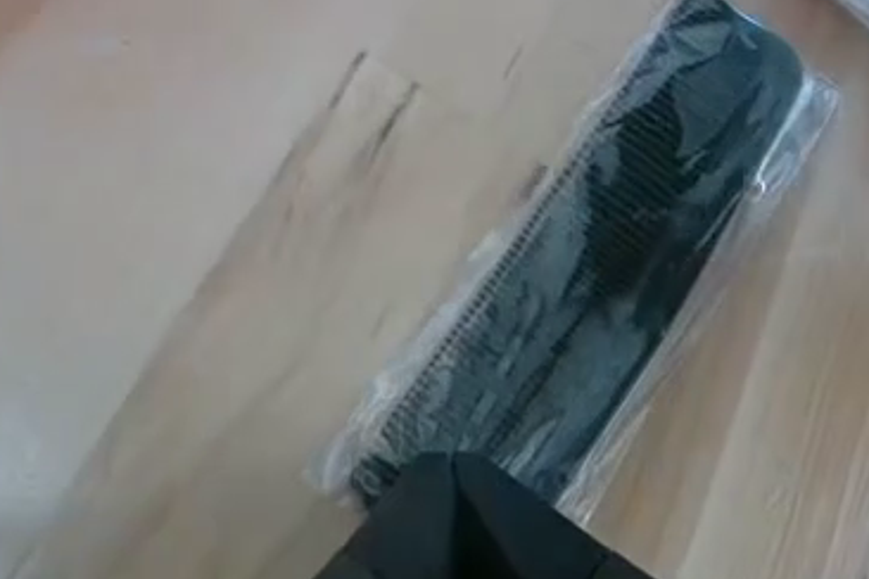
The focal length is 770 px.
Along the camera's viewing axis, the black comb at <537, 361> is 9.9 centimetres out.
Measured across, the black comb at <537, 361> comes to 2.4 centimetres.
